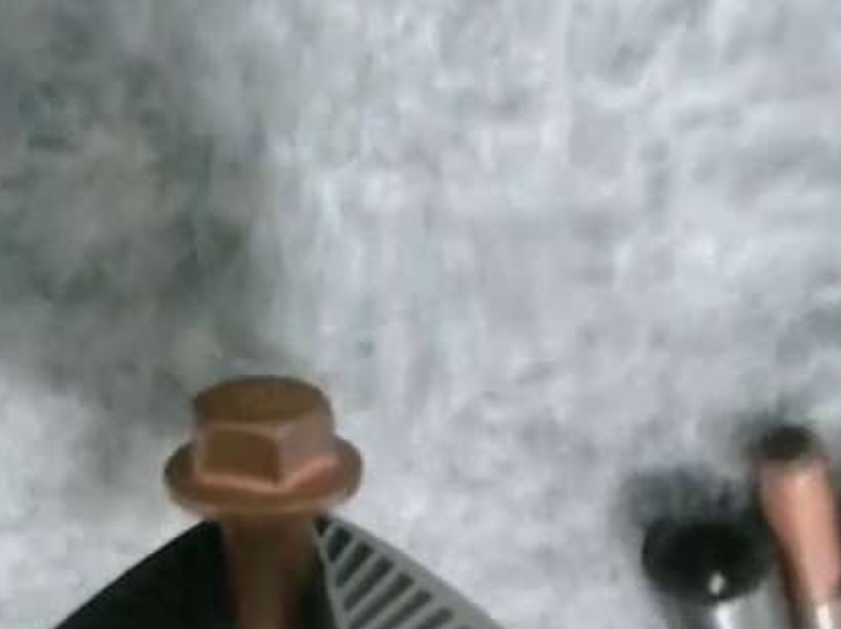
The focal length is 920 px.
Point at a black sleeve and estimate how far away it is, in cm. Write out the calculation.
Pixel: (709, 609)
Edges: (668, 627), (785, 593)
Apparent span = √((785 - 668)² + (627 - 593)²) = 122 px
Real span ≈ 1.7 cm
Distance from the camera = focal length · real span / apparent span = 920 · 1.7 / 122 = 12.8 cm
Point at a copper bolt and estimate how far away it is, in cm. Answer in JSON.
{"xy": [265, 446], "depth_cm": 10.0}
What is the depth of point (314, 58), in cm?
9.1
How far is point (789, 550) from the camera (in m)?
0.13
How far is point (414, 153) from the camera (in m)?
0.10
